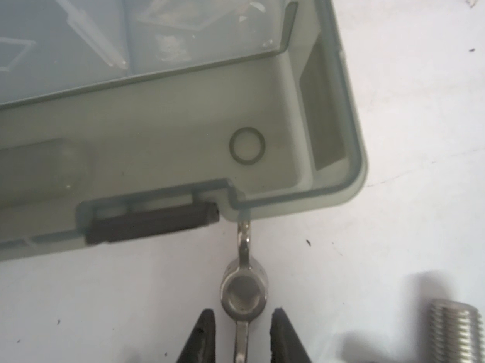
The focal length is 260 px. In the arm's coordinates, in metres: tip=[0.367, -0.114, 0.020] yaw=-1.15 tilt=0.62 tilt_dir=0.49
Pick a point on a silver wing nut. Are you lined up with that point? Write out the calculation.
Silver wing nut: at (244, 293)
Going straight down, the gripper lands at: (241, 325)
Error right in the image ≈ 0.000 m
Error up in the image ≈ 0.011 m
Image right, in the arm's axes = (cos(yaw), sin(yaw)) = (cos(-1.15), sin(-1.15)) = (0.408, -0.913)
Image up, in the arm's axes = (-sin(yaw), cos(yaw)) = (0.913, 0.408)
Move = error right · image right + error up · image up = 0.000 · (0.408, -0.913) + 0.011 · (0.913, 0.408) = (0.010, 0.004) m
Target = tip + move = (0.367, -0.114) + (0.010, 0.004) = (0.377, -0.110) m
Length of the move = √(0.010² + 0.004²) = 0.011 m
Lined up (within 0.02 m)? 0.011 < 0.02, so yes
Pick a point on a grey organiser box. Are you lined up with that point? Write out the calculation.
Grey organiser box: at (354, 133)
Going straight down, the gripper lands at: (241, 325)
Error right in the image ≈ 0.030 m
Error up in the image ≈ 0.057 m
Image right, in the arm's axes = (cos(yaw), sin(yaw)) = (cos(-1.15), sin(-1.15)) = (0.408, -0.913)
Image up, in the arm's axes = (-sin(yaw), cos(yaw)) = (0.913, 0.408)
Move = error right · image right + error up · image up = 0.030 · (0.408, -0.913) + 0.057 · (0.913, 0.408) = (0.064, -0.004) m
Target = tip + move = (0.367, -0.114) + (0.064, -0.004) = (0.431, -0.118) m
Length of the move = √(0.064² + (-0.004)²) = 0.064 m
Lined up (within 0.02 m)? 0.064 ≥ 0.02, so no
